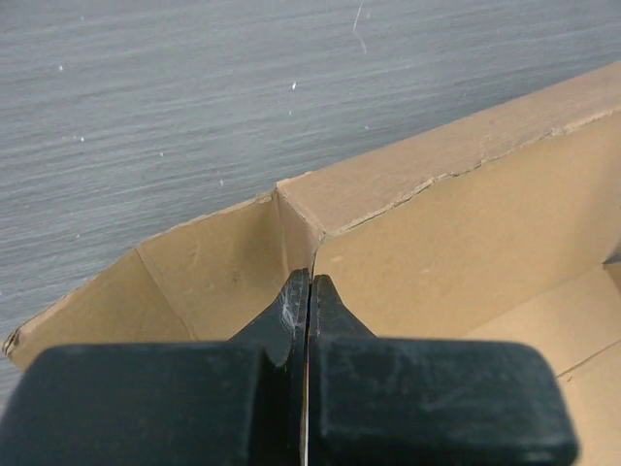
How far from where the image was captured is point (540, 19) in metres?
0.39

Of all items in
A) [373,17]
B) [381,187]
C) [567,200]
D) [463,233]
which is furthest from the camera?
[373,17]

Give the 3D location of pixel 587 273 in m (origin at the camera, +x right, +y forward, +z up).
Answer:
(0.238, 0.324, -0.033)

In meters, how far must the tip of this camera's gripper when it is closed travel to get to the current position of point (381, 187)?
0.04

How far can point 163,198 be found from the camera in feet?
1.00

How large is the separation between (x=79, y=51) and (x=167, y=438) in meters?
0.40

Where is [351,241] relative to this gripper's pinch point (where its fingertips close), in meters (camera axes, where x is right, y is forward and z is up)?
(0.023, 0.049, 0.014)

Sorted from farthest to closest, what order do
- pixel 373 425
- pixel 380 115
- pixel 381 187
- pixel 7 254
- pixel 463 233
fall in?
pixel 380 115 > pixel 7 254 > pixel 463 233 > pixel 381 187 > pixel 373 425

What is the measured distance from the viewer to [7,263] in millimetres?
280

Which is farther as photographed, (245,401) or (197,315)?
(197,315)

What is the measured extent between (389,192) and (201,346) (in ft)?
0.37

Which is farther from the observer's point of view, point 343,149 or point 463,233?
point 343,149

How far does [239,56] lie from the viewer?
345 mm

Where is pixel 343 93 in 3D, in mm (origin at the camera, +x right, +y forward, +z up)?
(29, 345, 128)

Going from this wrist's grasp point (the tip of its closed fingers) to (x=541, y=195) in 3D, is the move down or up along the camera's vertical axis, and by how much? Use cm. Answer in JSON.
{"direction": "up", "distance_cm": 4.1}

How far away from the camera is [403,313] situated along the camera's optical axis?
0.827 ft

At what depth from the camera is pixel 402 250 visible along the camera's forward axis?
21.7cm

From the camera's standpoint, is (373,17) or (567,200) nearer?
(567,200)

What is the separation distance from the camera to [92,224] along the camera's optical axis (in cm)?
29.3

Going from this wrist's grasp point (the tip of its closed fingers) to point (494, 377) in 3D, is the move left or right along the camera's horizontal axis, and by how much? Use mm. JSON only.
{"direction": "right", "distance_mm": 18}

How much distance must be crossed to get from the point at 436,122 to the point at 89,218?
306 millimetres

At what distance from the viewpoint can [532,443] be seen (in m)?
0.03

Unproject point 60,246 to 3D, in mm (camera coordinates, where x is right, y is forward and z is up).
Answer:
(-191, 287, -9)

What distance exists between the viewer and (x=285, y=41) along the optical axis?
35.4 cm

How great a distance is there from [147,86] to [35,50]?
10.3cm

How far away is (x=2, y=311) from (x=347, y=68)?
1.123ft

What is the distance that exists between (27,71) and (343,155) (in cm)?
28.0
